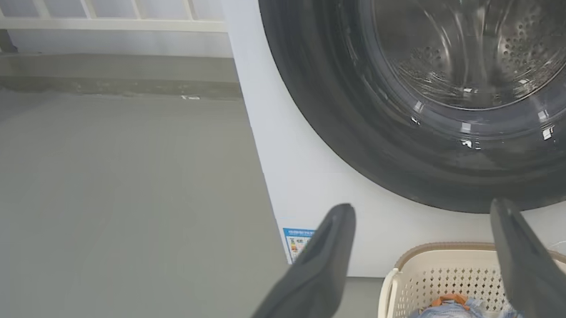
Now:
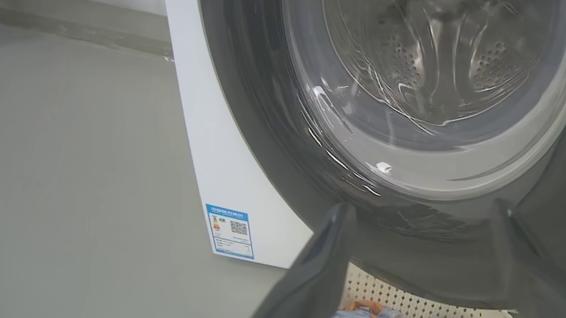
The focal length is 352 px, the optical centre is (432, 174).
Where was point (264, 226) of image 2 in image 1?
hidden
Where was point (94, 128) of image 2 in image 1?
[136, 177]
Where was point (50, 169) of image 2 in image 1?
[107, 223]
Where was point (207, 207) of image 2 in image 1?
[284, 231]
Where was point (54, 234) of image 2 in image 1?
[132, 284]
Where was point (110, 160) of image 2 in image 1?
[162, 204]
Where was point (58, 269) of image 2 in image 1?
[147, 317]
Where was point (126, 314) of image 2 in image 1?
out of view
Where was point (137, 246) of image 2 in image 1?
[215, 281]
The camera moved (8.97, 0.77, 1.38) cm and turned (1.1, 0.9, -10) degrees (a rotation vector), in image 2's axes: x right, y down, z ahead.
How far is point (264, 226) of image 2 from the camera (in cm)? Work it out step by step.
Same point in image 1: hidden, so can't triangulate
Estimated depth ~ 55.4 cm
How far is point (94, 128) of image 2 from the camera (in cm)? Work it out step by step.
Same point in image 1: (136, 177)
Lens distortion: too large to triangulate
Estimated depth ~ 84.0 cm
